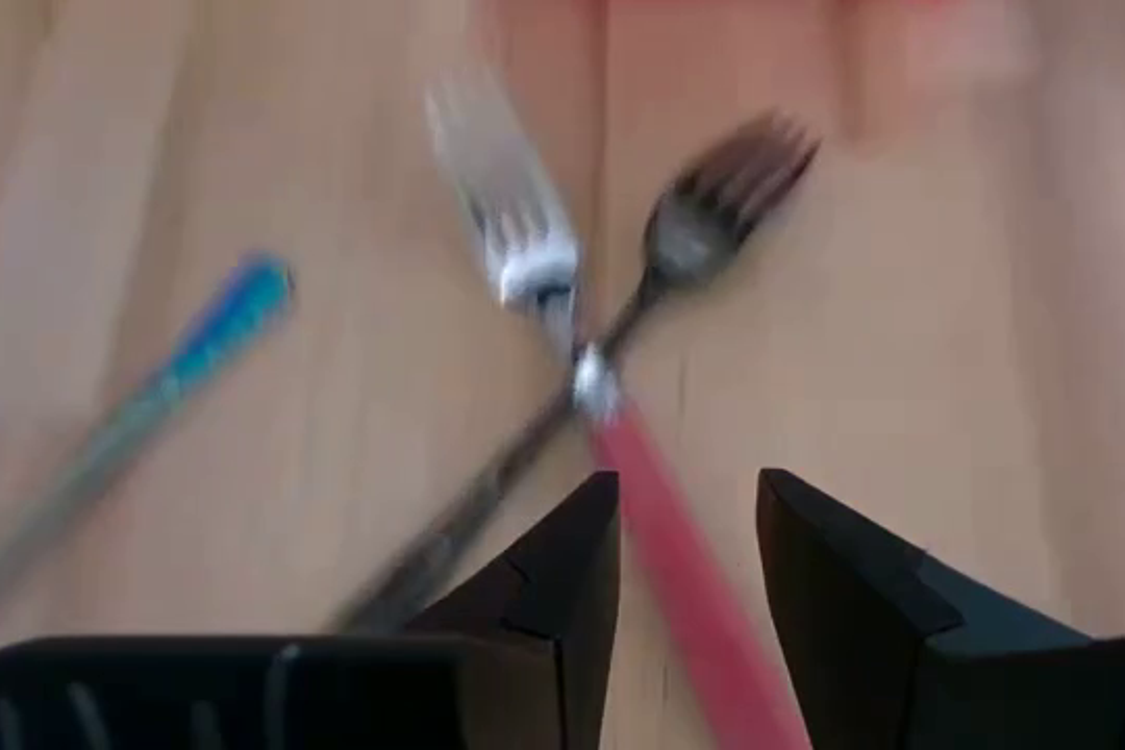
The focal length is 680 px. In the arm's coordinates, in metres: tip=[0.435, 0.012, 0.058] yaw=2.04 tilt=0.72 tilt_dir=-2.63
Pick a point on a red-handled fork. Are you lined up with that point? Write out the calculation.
Red-handled fork: at (659, 521)
Going straight down, the gripper lands at: (682, 540)
Offset right in the image ≈ -0.006 m
Offset up in the image ≈ 0.004 m
Image right, in the arm's axes = (cos(yaw), sin(yaw)) = (cos(2.04), sin(2.04)) = (-0.452, 0.892)
Image up, in the arm's axes = (-sin(yaw), cos(yaw)) = (-0.892, -0.452)
Move = offset right * image right + offset up * image up = -0.006 * (-0.452, 0.892) + 0.004 * (-0.892, -0.452) = (-0.001, -0.007) m
New position = tip + move = (0.435, 0.012) + (-0.001, -0.007) = (0.434, 0.005) m
Distance to move = sqrt((-0.001)^2 + (-0.007)^2) = 0.007 m
Lined up (within 0.02 m)? 0.007 < 0.02, so yes
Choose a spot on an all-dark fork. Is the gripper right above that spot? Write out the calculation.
All-dark fork: at (680, 240)
Going straight down, the gripper lands at: (682, 540)
Offset right in the image ≈ 0.000 m
Offset up in the image ≈ 0.076 m
Image right, in the arm's axes = (cos(yaw), sin(yaw)) = (cos(2.04), sin(2.04)) = (-0.452, 0.892)
Image up, in the arm's axes = (-sin(yaw), cos(yaw)) = (-0.892, -0.452)
Move = offset right * image right + offset up * image up = 0.000 * (-0.452, 0.892) + 0.076 * (-0.892, -0.452) = (-0.068, -0.034) m
New position = tip + move = (0.435, 0.012) + (-0.068, -0.034) = (0.367, -0.022) m
Distance to move = sqrt((-0.068)^2 + (-0.034)^2) = 0.076 m
Lined up (within 0.02 m)? 0.076 >= 0.02, so no
